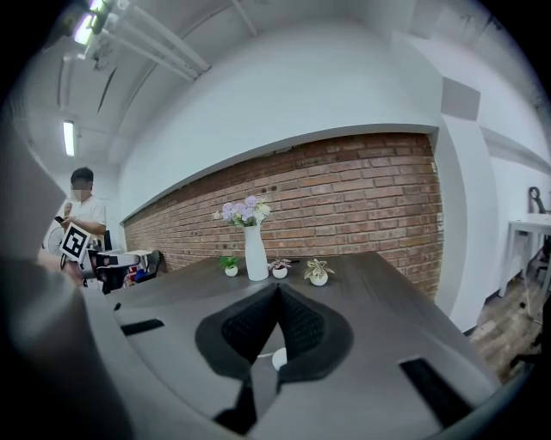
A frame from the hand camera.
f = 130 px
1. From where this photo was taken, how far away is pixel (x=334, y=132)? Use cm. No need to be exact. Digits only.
57
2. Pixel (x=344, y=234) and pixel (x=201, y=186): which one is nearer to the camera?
pixel (x=344, y=234)
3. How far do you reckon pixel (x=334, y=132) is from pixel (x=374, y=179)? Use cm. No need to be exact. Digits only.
33
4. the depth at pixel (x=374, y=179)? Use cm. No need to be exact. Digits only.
60
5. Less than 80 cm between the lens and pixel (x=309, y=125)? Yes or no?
yes
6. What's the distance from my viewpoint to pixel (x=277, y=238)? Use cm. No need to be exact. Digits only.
81
